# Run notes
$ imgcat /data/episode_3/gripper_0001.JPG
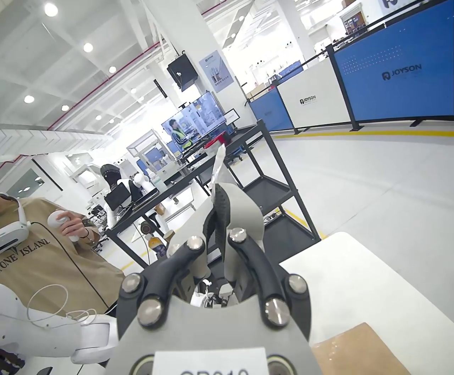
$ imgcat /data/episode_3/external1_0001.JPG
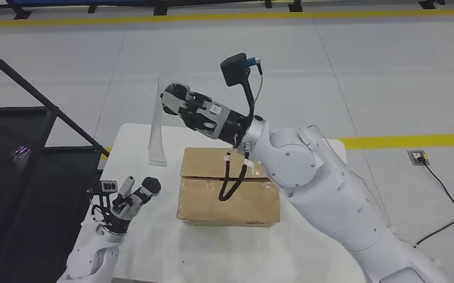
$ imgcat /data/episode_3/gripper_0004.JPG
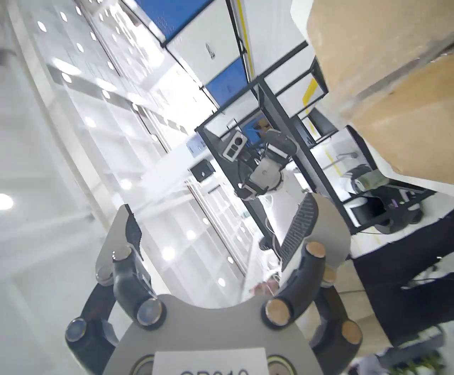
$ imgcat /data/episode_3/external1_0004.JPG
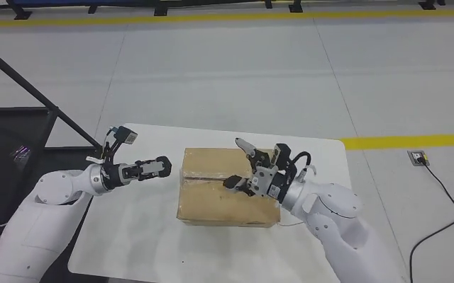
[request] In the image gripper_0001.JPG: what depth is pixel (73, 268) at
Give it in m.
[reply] 0.67 meters from the camera.
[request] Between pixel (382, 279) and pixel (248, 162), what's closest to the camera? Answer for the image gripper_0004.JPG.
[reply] Pixel (248, 162) is nearer.
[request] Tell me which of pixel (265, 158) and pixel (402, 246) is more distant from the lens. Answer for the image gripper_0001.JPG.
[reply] Pixel (265, 158) is the more distant one.
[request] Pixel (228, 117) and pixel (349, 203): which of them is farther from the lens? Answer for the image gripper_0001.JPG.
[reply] Pixel (228, 117), it's more distant.
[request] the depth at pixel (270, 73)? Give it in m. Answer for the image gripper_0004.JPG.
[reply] The depth is 0.67 meters.
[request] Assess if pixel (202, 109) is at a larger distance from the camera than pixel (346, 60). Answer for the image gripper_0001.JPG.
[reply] yes
